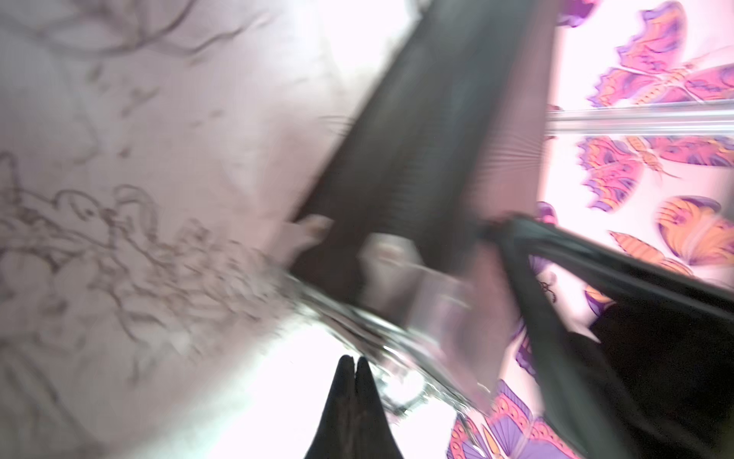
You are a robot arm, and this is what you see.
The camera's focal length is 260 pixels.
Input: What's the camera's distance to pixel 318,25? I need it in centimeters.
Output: 9.6 centimeters.
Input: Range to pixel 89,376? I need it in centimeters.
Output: 6.3 centimeters.
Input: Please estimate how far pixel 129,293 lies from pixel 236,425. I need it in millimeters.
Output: 66 millimeters.
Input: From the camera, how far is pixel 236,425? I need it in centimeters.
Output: 9.9 centimeters.
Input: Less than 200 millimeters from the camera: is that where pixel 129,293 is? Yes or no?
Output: Yes.
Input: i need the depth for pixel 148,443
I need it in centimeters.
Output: 7.6 centimeters.
